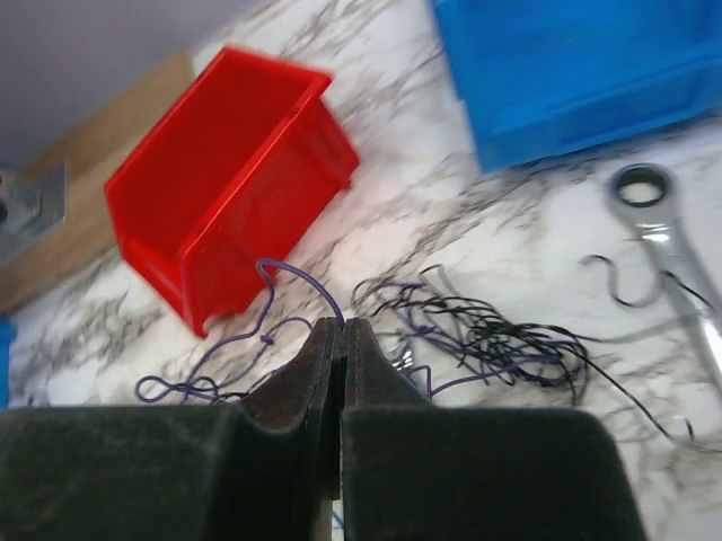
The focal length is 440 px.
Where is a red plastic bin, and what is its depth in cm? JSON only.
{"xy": [256, 132], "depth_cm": 36.8}
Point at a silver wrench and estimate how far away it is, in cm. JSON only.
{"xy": [652, 219], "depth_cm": 22.5}
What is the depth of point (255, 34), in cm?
47.7
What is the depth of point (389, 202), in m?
0.306
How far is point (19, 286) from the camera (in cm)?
42.0
